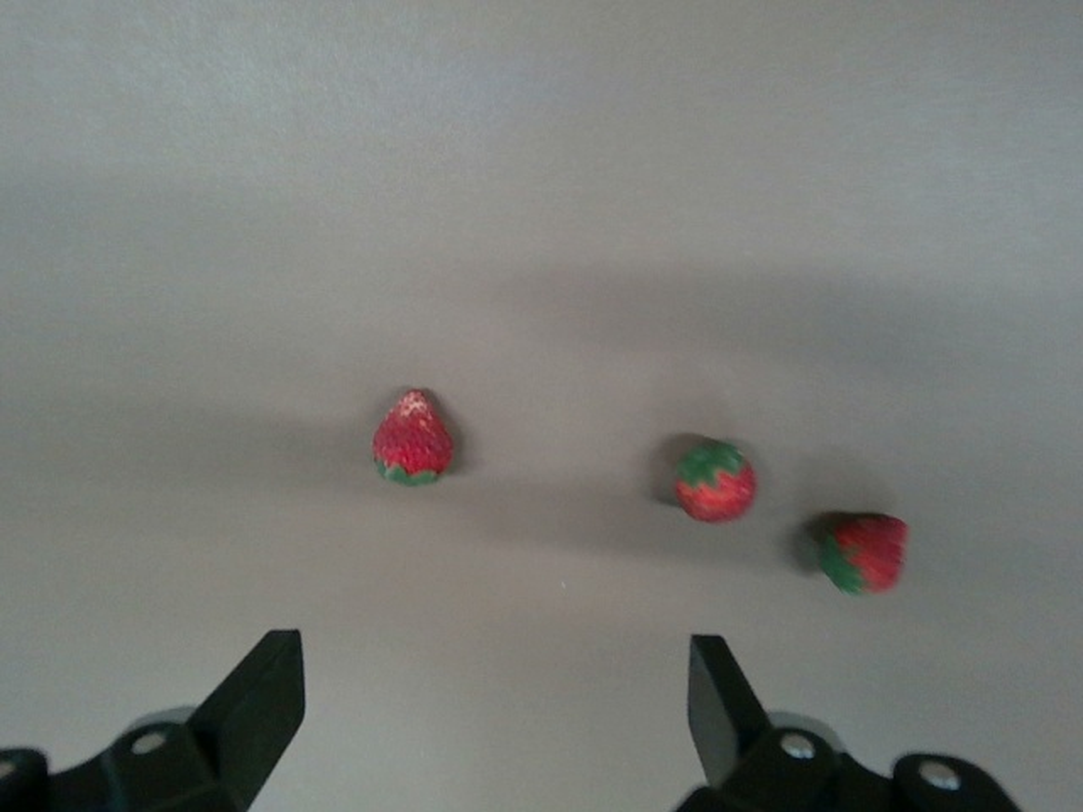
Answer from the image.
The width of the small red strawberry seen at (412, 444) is 0.032 m.
